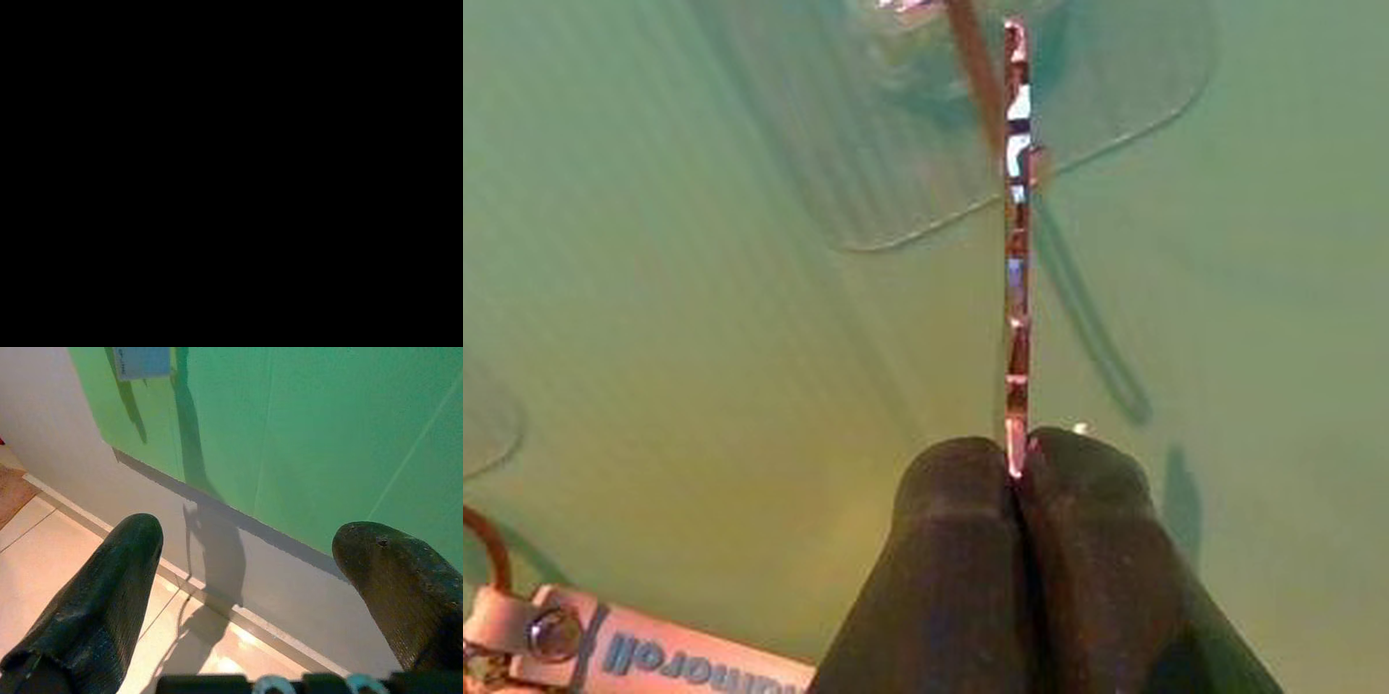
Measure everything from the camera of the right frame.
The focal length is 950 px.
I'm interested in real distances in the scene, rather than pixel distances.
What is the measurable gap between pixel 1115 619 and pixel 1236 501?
95 mm

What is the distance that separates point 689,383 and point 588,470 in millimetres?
20

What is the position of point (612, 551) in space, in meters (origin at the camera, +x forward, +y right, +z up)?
(0.139, -0.047, -0.031)

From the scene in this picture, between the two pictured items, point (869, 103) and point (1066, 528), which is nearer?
point (1066, 528)

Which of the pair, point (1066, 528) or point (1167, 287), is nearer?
point (1066, 528)

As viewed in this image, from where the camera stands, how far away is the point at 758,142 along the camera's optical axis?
0.112 metres

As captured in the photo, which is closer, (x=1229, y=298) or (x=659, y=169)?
(x=659, y=169)

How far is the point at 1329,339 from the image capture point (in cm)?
14.0

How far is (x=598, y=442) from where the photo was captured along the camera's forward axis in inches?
5.08

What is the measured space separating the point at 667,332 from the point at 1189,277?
7.1 cm

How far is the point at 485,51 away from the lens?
0.331 ft

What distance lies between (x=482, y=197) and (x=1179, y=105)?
0.083 metres

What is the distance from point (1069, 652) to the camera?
0.219 feet

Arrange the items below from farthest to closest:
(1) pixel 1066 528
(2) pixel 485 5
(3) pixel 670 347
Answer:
(3) pixel 670 347 → (2) pixel 485 5 → (1) pixel 1066 528

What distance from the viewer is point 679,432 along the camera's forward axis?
0.428ft

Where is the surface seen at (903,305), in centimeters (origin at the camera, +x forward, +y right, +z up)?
(12.7, -0.3, 0.5)

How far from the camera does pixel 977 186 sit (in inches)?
4.69

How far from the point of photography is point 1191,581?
7.3 cm

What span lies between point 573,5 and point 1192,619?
86 mm

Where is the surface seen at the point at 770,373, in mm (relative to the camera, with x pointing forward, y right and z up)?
(129, -21, -4)

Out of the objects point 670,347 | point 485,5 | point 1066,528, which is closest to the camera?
point 1066,528

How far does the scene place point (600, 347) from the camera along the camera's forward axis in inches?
4.79
